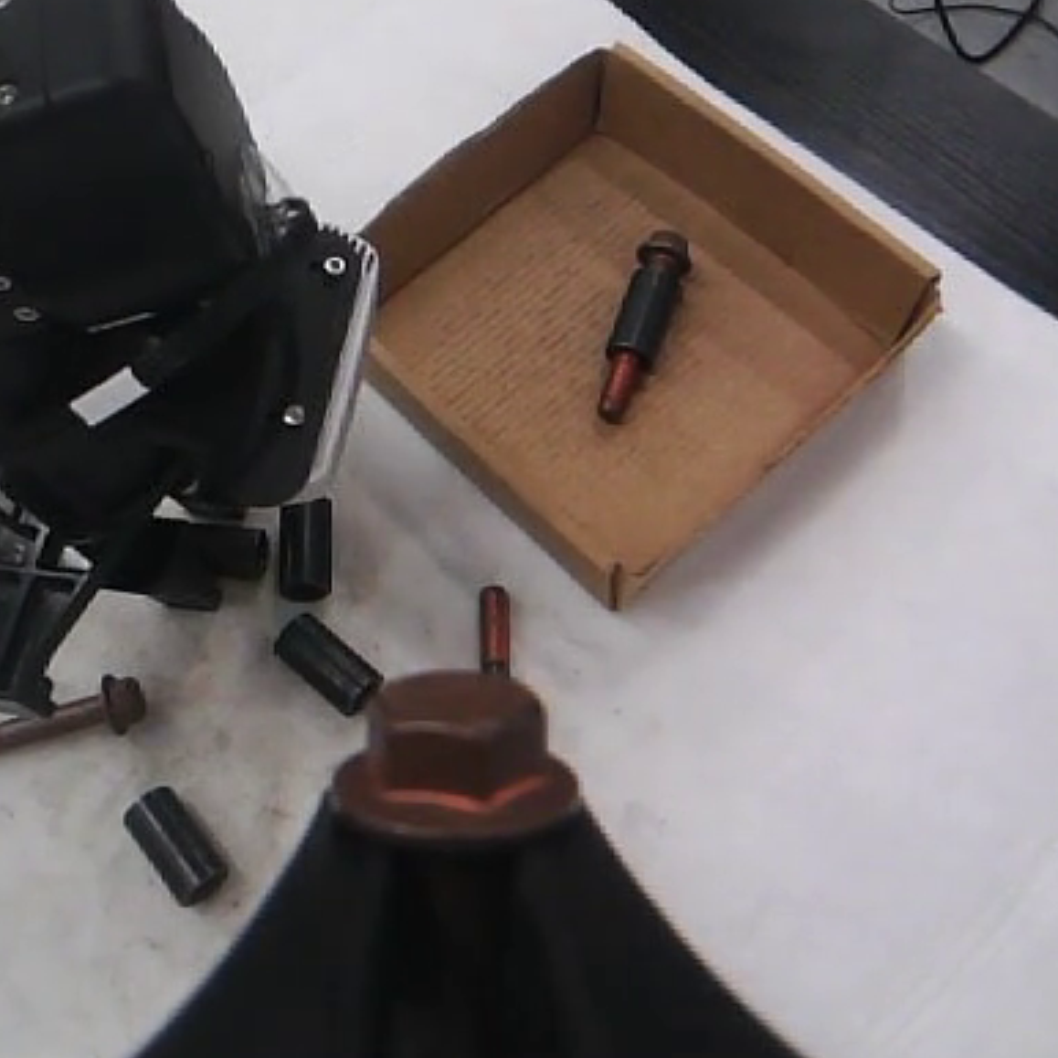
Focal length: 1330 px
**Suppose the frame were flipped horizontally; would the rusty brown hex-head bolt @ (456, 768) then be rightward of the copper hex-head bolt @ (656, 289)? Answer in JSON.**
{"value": "yes"}

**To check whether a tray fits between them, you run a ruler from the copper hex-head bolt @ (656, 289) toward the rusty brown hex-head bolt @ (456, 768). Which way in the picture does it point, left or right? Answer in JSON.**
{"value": "left"}

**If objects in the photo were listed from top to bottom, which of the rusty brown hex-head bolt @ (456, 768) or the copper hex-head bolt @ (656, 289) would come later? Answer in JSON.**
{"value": "the rusty brown hex-head bolt"}

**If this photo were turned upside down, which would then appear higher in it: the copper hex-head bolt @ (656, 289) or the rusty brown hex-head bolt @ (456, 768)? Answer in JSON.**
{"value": "the rusty brown hex-head bolt"}

